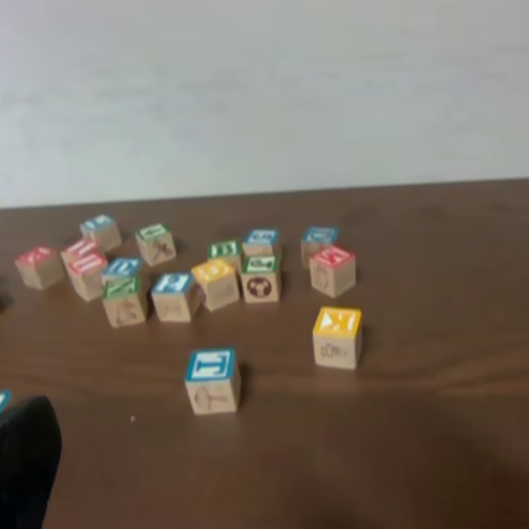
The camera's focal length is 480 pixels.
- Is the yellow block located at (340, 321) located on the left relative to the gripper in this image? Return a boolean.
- false
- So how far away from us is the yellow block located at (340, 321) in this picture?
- Close to 335 mm.
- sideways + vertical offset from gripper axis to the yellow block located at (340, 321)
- Shift 33 mm right and 106 mm down.
